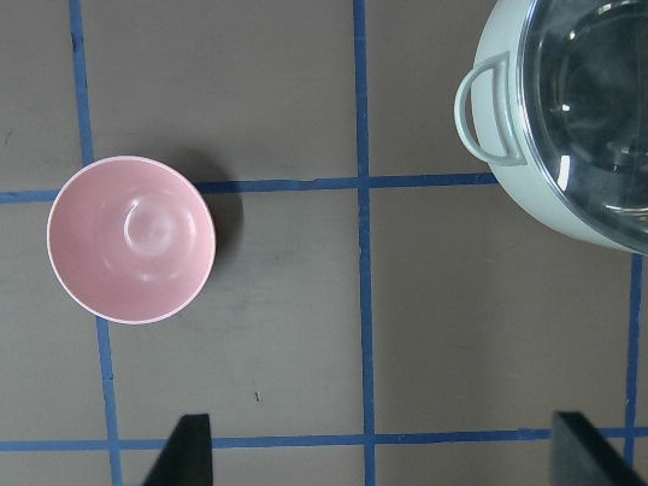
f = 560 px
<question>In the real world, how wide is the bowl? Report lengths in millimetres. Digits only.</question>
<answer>134</answer>
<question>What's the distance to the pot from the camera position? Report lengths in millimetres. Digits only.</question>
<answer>403</answer>
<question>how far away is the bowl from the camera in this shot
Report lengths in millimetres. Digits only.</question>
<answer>489</answer>
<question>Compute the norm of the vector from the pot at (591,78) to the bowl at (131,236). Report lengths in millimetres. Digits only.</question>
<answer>392</answer>
